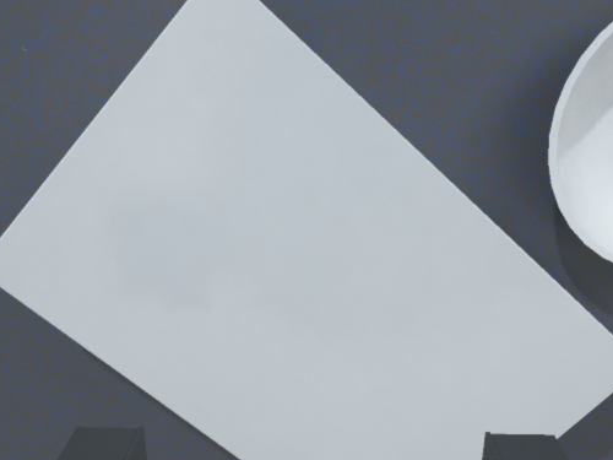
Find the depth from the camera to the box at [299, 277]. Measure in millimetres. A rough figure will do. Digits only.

222

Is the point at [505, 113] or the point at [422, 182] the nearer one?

point at [422, 182]

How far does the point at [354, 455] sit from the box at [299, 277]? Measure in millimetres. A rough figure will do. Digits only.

81

